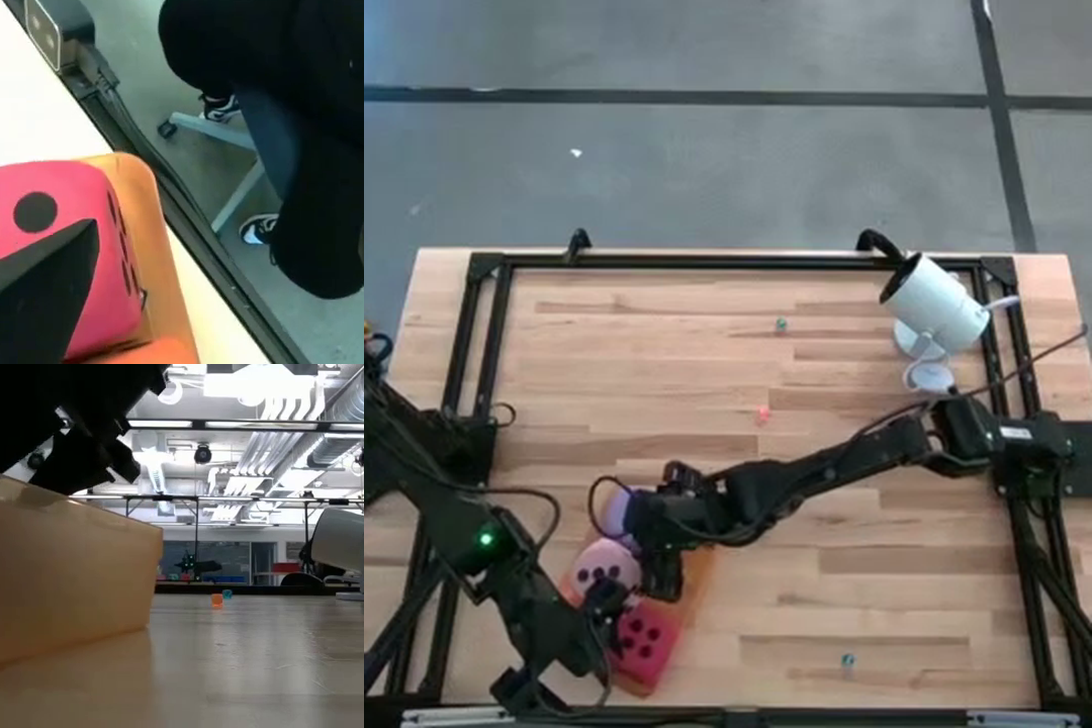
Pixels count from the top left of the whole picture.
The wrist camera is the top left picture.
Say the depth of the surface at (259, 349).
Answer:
23.8 centimetres
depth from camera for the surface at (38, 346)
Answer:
7.7 centimetres
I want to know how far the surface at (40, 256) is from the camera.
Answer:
8.1 centimetres
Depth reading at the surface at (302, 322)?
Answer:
111.6 centimetres
